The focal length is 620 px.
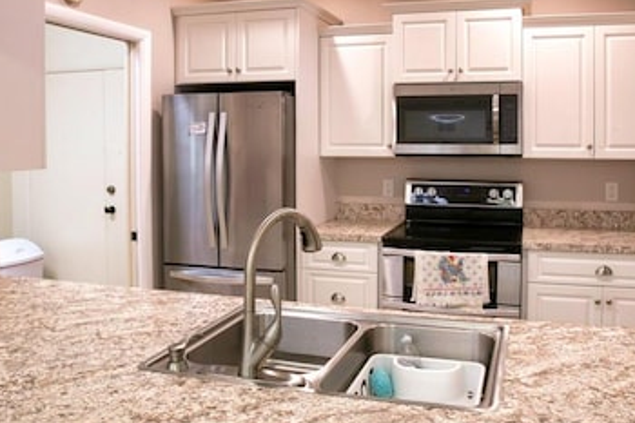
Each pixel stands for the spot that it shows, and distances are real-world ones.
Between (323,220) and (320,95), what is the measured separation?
0.80 m

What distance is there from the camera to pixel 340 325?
180cm

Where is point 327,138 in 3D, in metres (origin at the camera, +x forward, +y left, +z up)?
(3.94, -0.07, 0.46)

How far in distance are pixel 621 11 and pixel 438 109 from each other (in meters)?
1.28

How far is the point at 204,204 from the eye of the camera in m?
3.58

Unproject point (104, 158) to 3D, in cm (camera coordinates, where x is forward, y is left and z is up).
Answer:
(463, 155, 38)

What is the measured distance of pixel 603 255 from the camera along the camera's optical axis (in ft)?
10.3

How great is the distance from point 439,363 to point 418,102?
2.31 metres

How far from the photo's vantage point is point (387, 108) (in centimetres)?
380

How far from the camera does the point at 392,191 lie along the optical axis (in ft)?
13.6

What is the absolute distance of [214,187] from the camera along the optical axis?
3.53m

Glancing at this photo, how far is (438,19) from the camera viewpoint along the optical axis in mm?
3577

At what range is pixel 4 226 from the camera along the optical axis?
16.6 feet

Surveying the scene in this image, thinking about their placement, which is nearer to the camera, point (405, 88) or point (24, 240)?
point (405, 88)

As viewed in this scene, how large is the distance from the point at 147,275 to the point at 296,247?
2.94 feet

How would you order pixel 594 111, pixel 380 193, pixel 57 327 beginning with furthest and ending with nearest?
pixel 380 193
pixel 594 111
pixel 57 327

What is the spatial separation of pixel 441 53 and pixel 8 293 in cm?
258

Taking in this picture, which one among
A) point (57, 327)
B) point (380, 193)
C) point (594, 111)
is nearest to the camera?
point (57, 327)

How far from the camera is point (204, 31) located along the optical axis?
3816mm

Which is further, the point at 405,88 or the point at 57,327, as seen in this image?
the point at 405,88

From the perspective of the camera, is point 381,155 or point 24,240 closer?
point 381,155

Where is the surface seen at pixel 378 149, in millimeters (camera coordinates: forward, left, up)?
(3837, -384, 381)

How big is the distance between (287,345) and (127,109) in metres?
2.27
